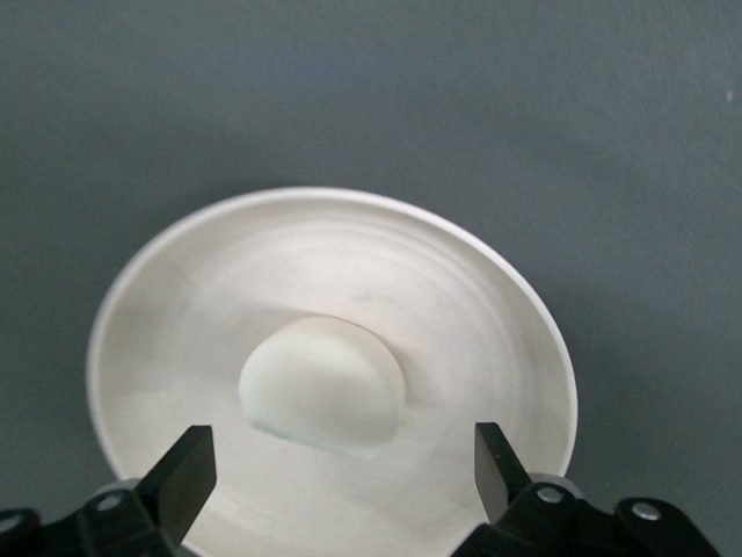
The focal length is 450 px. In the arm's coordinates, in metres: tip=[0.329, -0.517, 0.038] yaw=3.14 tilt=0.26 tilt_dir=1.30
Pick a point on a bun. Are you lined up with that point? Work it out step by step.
Bun: pixel (322, 386)
Going straight down, the gripper lands at: (354, 410)
Gap right in the image ≈ -0.013 m
Gap up in the image ≈ 0.010 m
Image right, in the arm's axes = (cos(yaw), sin(yaw)) = (cos(3.14), sin(3.14)) = (-1.000, 0.002)
Image up, in the arm's axes = (-sin(yaw), cos(yaw)) = (-0.002, -1.000)
Move = gap right * image right + gap up * image up = -0.013 * (-1.000, 0.002) + 0.010 * (-0.002, -1.000) = (0.013, -0.010) m
Target = tip + move = (0.329, -0.517) + (0.013, -0.010) = (0.342, -0.527) m
Distance to move = sqrt(0.013^2 + (-0.010)^2) = 0.016 m
Lined up (within 0.02 m)? 0.016 < 0.02, so yes
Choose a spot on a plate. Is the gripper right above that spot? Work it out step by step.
Plate: pixel (487, 302)
Going straight down, the gripper lands at: (354, 410)
Gap right in the image ≈ 0.054 m
Gap up in the image ≈ 0.045 m
Image right, in the arm's axes = (cos(yaw), sin(yaw)) = (cos(3.14), sin(3.14)) = (-1.000, 0.002)
Image up, in the arm's axes = (-sin(yaw), cos(yaw)) = (-0.002, -1.000)
Move = gap right * image right + gap up * image up = 0.054 * (-1.000, 0.002) + 0.045 * (-0.002, -1.000) = (-0.054, -0.045) m
Target = tip + move = (0.329, -0.517) + (-0.054, -0.045) = (0.275, -0.562) m
Distance to move = sqrt((-0.054)^2 + (-0.045)^2) = 0.070 m
Lined up (within 0.02 m)? 0.070 >= 0.02, so no
